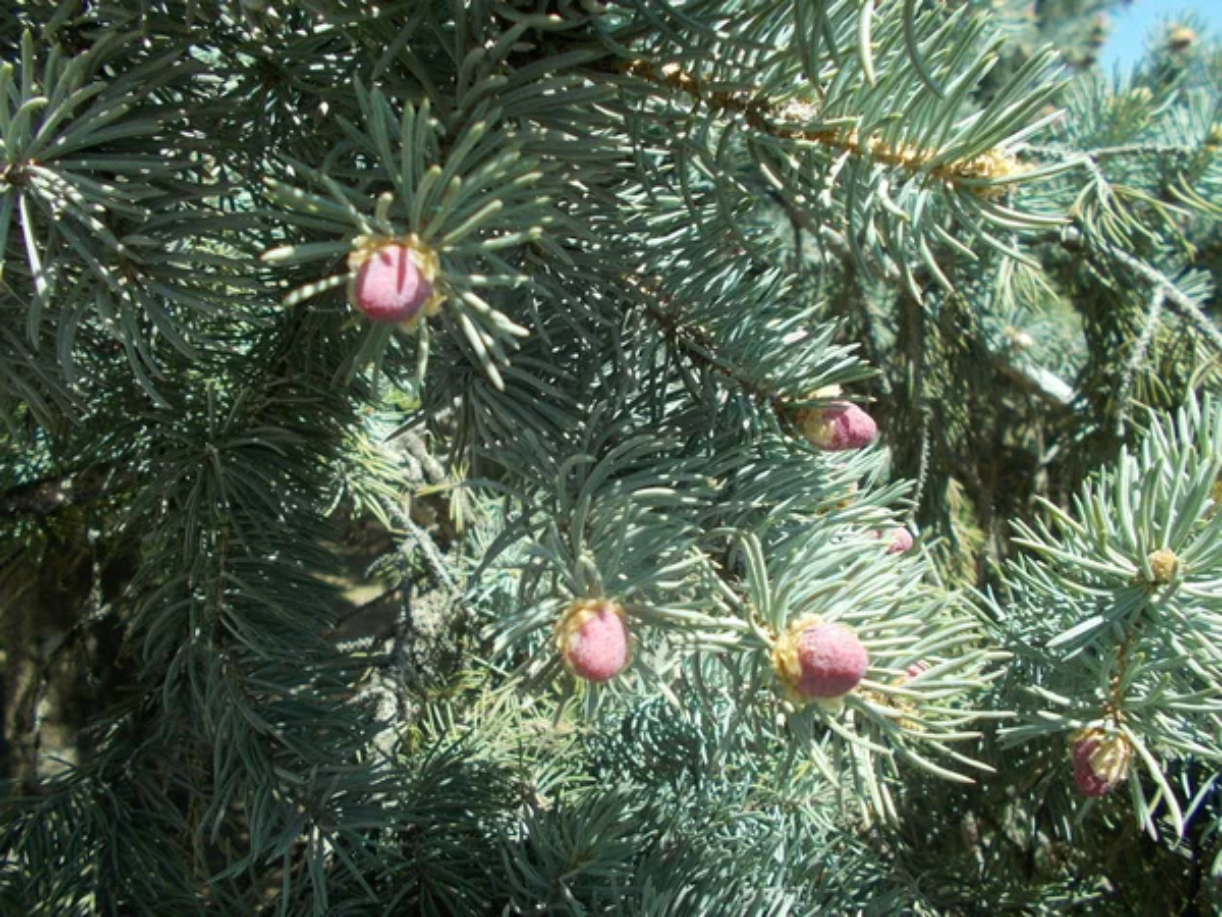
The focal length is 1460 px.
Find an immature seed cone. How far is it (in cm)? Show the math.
Position in the image: (392, 280)
Opposite edges: (353, 251), (434, 310)
Apparent size = sqrt((434 - 353)**2 + (310 - 251)**2) = 100 px
Real size ~ 1.5 cm
Distance = focal length * real size / apparent size = 1460 * 1.5 / 100 = 21.9 cm
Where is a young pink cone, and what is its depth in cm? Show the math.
Position in the image: (819, 661)
Opposite edges: (772, 661), (868, 661)
Apparent size = 868 - 772 = 96 px
Real size ~ 1.5 cm
Distance = focal length * real size / apparent size = 1460 * 1.5 / 96 = 22.8 cm
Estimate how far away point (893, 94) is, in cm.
25.0
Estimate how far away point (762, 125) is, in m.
0.261
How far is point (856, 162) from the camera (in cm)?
25.3
